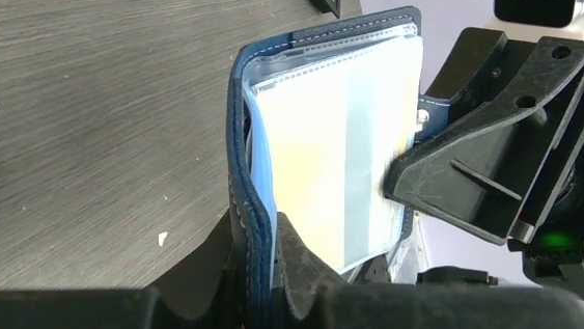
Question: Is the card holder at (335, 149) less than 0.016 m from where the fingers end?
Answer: No

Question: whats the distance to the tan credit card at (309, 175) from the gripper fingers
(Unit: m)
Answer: About 0.024 m

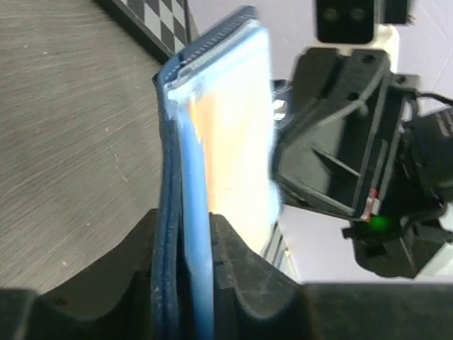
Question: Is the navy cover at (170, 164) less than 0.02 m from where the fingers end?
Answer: No

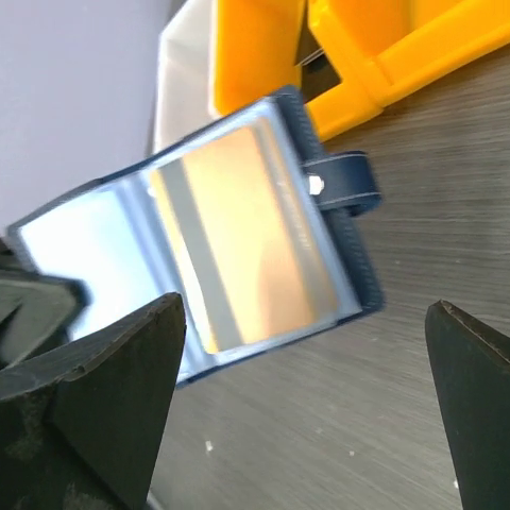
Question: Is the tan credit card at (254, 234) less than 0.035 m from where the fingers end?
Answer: No

